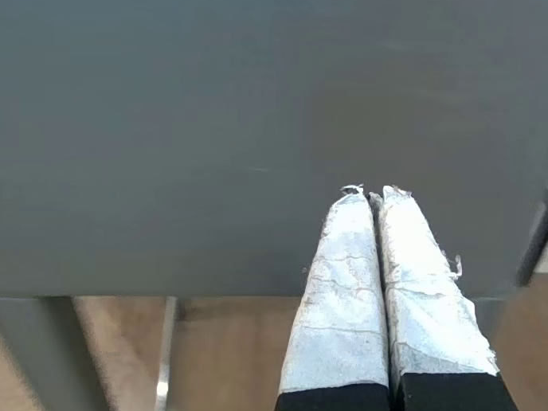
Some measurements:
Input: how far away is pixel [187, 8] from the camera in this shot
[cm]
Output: 23.1 centimeters
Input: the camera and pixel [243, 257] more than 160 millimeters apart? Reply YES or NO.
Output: YES
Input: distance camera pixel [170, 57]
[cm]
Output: 24.5 centimeters
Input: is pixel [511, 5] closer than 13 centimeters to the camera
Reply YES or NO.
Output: NO
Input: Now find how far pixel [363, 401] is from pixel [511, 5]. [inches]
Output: 8.1 inches
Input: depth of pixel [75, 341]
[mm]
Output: 426 millimeters
